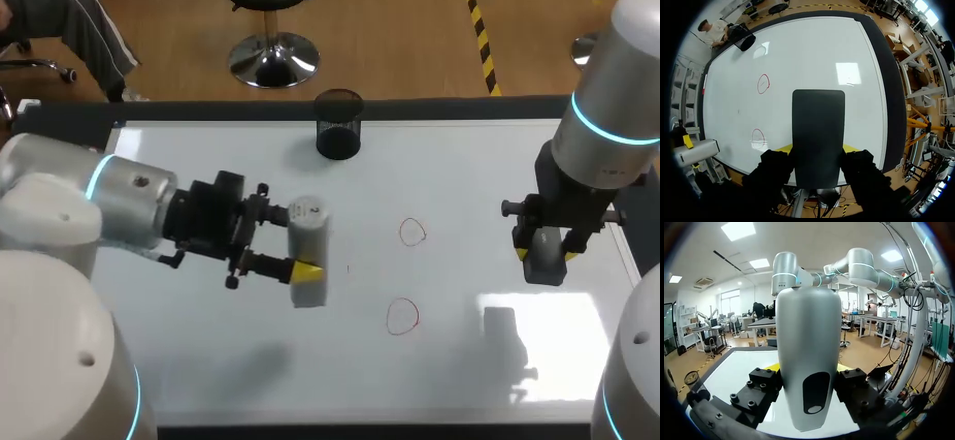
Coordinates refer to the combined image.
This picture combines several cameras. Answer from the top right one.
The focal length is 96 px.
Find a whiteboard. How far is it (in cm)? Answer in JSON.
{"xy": [823, 54], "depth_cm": 23.2}
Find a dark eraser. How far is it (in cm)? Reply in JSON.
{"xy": [819, 137], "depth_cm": 8.9}
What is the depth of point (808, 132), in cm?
8.9
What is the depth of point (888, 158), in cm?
21.1
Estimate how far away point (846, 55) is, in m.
0.23
